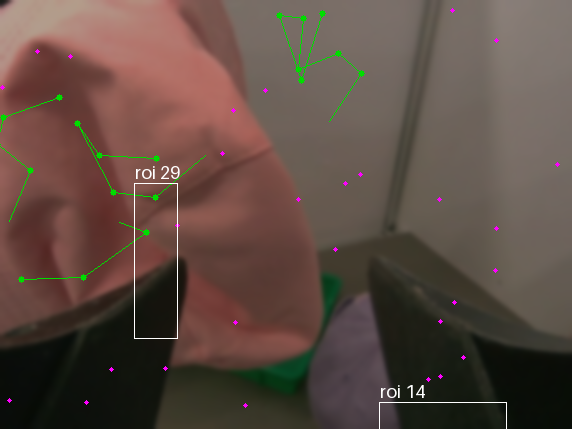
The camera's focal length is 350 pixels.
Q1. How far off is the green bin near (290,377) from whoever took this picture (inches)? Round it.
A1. ~19 inches

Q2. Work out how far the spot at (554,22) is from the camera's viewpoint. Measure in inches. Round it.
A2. ~22 inches

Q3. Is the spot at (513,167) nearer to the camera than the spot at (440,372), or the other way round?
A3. The spot at (440,372)

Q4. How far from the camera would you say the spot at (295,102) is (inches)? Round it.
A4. ~30 inches

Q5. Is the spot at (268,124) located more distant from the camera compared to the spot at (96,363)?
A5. Yes

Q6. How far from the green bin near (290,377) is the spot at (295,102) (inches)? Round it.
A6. ~21 inches

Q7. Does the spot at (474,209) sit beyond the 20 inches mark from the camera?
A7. Yes

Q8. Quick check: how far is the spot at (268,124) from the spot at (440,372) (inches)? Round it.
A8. ~28 inches

